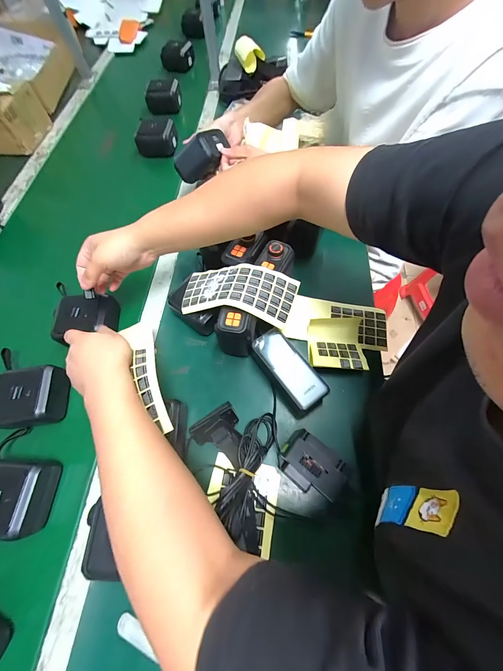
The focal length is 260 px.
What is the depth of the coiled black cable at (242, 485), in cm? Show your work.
Edge pixels: (267, 413), (242, 550)
Actual size ≈ 19.1 cm
Apparent size = √((267 − 242)² + (550 − 413)²) = 139 px
Distance = focal length × actual size ÷ apparent size = 260 × 19.1 ÷ 139 = 35.7 cm
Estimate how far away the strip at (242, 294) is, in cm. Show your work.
Edge pixels: (186, 285), (293, 301)
Actual size ≈ 17.2 cm
Apparent size = √((293 − 186)² + (301 − 285)²) = 108 px
Distance = focal length × actual size ÷ apparent size = 260 × 17.2 ÷ 108 = 41.4 cm
